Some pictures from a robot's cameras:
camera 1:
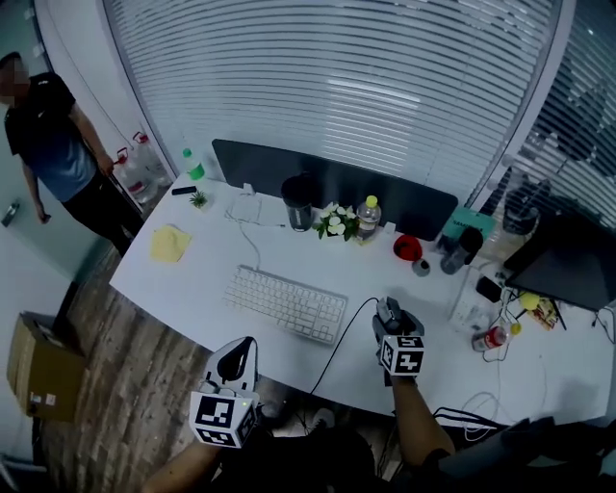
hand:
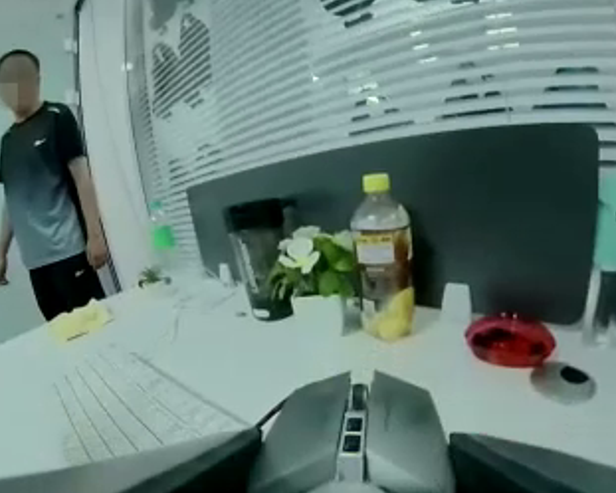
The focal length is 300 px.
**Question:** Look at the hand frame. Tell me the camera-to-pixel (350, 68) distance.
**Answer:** 45.9 cm

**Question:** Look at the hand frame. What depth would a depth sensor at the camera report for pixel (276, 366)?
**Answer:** 35.1 cm

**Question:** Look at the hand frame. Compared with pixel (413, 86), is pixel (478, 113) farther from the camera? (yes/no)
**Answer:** No

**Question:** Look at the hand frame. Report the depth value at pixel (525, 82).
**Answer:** 28.8 cm

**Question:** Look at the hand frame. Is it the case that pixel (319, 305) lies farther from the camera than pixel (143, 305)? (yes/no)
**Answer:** No

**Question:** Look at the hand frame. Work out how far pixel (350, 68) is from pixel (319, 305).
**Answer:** 38.3 cm

